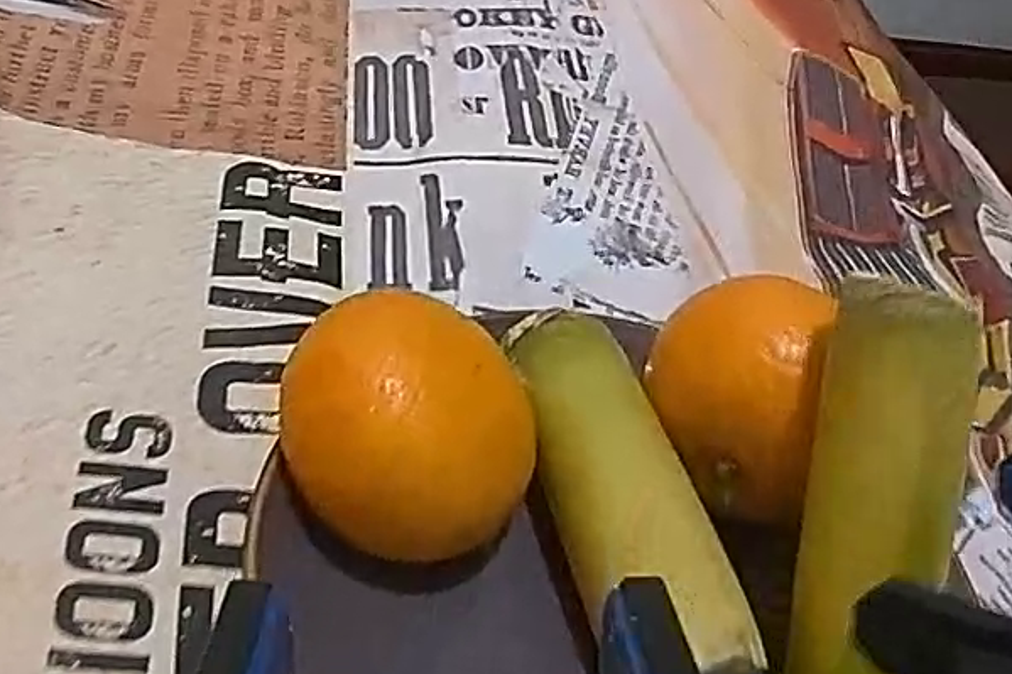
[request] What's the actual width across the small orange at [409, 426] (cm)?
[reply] 5.7 cm
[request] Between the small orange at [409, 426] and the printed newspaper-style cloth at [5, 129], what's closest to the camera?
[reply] The small orange
